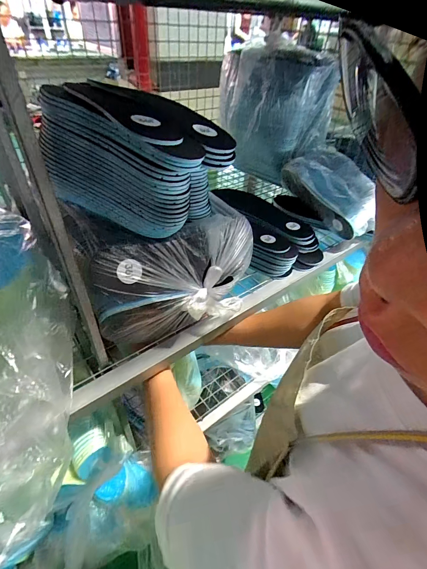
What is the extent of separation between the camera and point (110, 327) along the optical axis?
0.34 meters

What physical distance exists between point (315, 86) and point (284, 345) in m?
0.61

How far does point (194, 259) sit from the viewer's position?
14.05 inches

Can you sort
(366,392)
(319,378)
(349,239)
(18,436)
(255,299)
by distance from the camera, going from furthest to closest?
(349,239) > (255,299) > (18,436) > (319,378) > (366,392)

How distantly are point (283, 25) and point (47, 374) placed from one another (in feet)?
3.28

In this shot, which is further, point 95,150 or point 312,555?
point 95,150

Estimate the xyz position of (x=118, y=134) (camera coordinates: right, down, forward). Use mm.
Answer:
(-87, -136, 270)

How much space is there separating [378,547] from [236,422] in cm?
91.1

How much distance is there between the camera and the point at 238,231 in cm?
41.8

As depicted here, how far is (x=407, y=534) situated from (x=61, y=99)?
40.0 cm

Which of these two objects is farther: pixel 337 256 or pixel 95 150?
pixel 337 256

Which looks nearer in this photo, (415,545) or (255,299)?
(415,545)

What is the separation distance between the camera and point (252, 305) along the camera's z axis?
478 millimetres

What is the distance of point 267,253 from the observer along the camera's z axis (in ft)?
1.67

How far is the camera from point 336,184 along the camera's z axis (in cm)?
62.5

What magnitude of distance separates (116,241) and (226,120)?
0.64 m

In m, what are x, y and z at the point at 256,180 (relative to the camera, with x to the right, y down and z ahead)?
(0.119, -0.287, 0.818)

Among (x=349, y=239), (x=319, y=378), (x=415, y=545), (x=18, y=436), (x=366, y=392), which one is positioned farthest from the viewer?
(x=349, y=239)

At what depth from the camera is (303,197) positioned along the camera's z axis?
66.9 centimetres

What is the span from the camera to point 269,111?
717 mm

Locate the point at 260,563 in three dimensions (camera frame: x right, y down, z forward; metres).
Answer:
(0.023, 0.138, 0.147)

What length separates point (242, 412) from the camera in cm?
95.8
